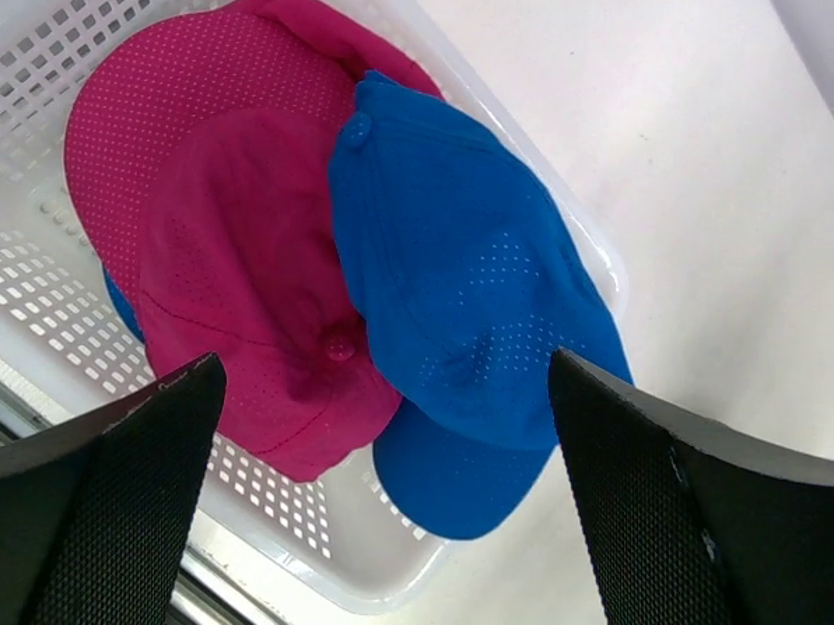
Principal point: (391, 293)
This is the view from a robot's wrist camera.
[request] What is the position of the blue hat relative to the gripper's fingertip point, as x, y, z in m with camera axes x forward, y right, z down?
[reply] (0.060, 0.032, -0.019)
